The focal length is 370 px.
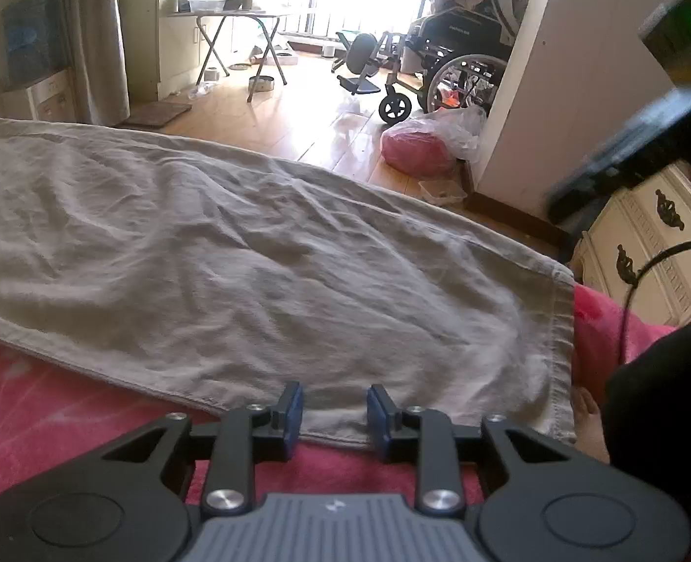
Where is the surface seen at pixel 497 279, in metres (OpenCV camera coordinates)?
(0.102, -0.002, 0.230)

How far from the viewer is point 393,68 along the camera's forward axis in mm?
1493

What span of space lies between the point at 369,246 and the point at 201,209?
0.11 m

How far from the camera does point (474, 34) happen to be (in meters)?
1.15

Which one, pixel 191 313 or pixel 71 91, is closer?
pixel 191 313

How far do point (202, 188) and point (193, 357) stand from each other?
0.396 ft

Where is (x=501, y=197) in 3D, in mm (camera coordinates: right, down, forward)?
(542, -296, 1174)

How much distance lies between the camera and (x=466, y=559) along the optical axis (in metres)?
0.04

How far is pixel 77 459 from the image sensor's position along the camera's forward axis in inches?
2.35

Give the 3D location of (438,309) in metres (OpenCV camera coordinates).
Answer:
(0.053, 0.016, 0.205)

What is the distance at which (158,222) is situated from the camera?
19.8 centimetres

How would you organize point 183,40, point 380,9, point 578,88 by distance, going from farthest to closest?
1. point 380,9
2. point 183,40
3. point 578,88

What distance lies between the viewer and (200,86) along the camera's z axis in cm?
165.1

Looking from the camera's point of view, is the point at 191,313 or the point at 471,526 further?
the point at 191,313

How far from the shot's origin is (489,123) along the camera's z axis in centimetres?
117.6

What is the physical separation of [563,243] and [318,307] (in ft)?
4.29

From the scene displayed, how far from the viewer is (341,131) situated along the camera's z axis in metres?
1.51

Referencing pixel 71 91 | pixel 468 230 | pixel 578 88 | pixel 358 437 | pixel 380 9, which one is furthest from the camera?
pixel 380 9

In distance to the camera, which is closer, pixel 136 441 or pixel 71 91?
pixel 136 441

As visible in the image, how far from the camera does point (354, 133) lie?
4.977ft

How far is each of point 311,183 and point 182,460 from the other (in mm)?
210

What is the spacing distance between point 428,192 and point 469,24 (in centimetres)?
75.1
